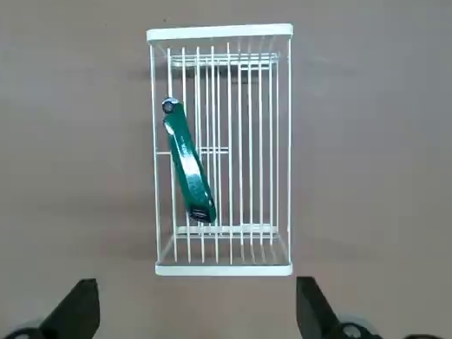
Prompt: Is the slim dark-green utility knife left or right of the gripper, and by how much? Tell me briefly.
Response: Something like 0.9 in left.

Prompt: Forward gap along the approach axis between gripper tips and the slim dark-green utility knife? Answer in a sentence.
Response: That'd be 10.5 in.

